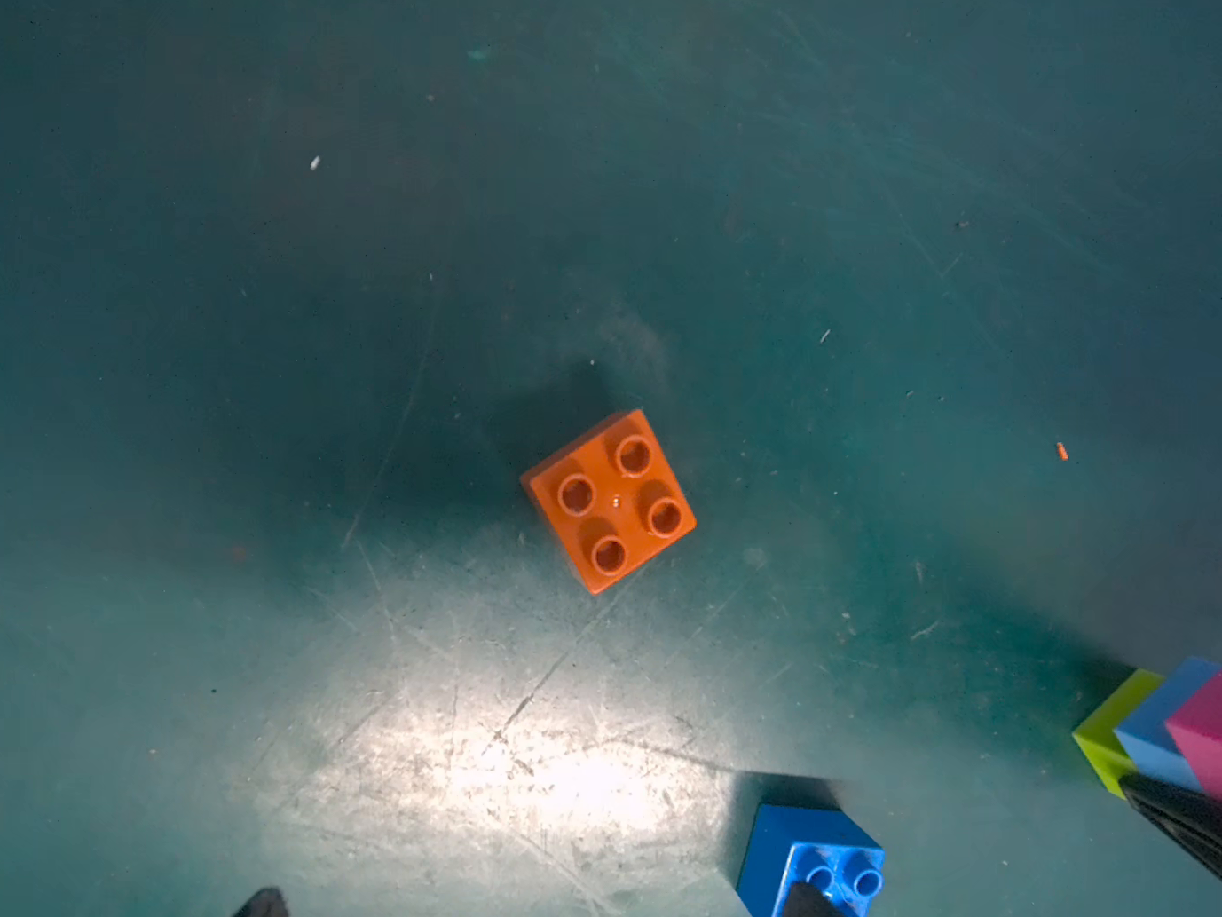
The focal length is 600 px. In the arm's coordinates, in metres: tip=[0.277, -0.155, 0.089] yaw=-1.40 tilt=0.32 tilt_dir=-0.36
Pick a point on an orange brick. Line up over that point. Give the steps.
Orange brick: pixel (610, 501)
Going straight down, the gripper lands at: (491, 679)
Error right in the picture ≈ 0.028 m
Error up in the picture ≈ 0.049 m
Picture right, in the arm's axes = (cos(yaw), sin(yaw)) = (cos(-1.40), sin(-1.40)) = (0.170, -0.985)
Picture up, in the arm's axes = (-sin(yaw), cos(yaw)) = (0.985, 0.170)
Move = error right × picture right + error up × picture up = 0.028 × (0.170, -0.985) + 0.049 × (0.985, 0.170) = (0.053, -0.019) m
Target = tip + move = (0.277, -0.155) + (0.053, -0.019) = (0.330, -0.174) m
Distance to move = √(0.053² + (-0.019)²) = 0.056 m
Lined up to begin with (within 0.02 m)? 0.056 ≥ 0.02, so no
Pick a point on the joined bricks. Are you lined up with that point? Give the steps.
Joined bricks: pixel (1153, 731)
Going straight down, the gripper lands at: (491, 679)
Error right in the picture ≈ 0.195 m
Error up in the picture ≈ -0.018 m
Picture right, in the arm's axes = (cos(yaw), sin(yaw)) = (cos(-1.40), sin(-1.40)) = (0.170, -0.985)
Picture up, in the arm's axes = (-sin(yaw), cos(yaw)) = (0.985, 0.170)
Move = error right × picture right + error up × picture up = 0.195 × (0.170, -0.985) + (-0.018) × (0.985, 0.170) = (0.015, -0.195) m
Target = tip + move = (0.277, -0.155) + (0.015, -0.195) = (0.292, -0.350) m
Distance to move = √(0.015² + (-0.195)²) = 0.196 m
Lined up (within 0.02 m)? 0.196 ≥ 0.02, so no
